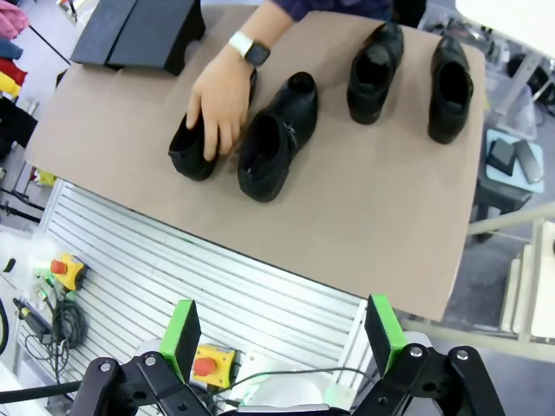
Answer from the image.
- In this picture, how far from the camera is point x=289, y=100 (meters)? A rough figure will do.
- 0.54 m
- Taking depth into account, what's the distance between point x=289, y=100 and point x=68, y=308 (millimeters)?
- 794 mm
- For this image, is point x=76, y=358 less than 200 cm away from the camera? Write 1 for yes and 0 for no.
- 1
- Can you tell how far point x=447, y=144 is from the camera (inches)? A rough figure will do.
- 20 in
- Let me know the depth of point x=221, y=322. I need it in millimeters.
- 658 mm
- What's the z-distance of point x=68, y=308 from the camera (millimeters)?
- 732 mm
